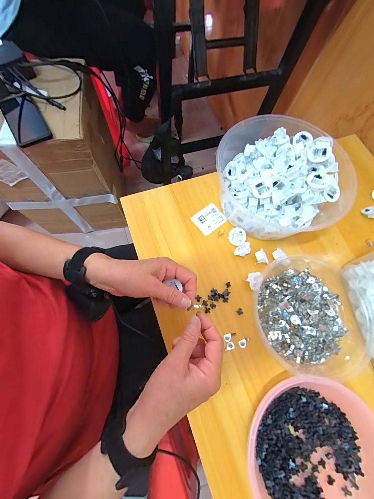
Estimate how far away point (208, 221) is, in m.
0.398
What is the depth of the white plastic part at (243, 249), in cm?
36.5
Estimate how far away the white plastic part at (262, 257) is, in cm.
36.5
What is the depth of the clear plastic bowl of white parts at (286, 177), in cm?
37.0
